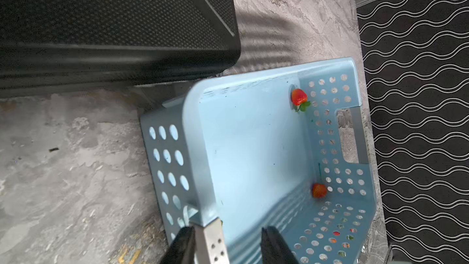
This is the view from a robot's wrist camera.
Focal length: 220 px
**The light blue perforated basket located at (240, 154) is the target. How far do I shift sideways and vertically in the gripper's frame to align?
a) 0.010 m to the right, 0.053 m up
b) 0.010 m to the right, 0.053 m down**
b

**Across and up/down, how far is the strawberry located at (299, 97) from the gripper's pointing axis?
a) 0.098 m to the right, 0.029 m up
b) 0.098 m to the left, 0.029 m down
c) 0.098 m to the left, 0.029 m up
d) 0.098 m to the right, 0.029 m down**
d

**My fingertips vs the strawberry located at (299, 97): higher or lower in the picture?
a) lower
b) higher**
a

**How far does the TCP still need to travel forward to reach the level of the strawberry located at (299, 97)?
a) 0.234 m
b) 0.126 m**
a

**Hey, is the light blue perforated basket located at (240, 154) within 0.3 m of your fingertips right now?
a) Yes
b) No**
a

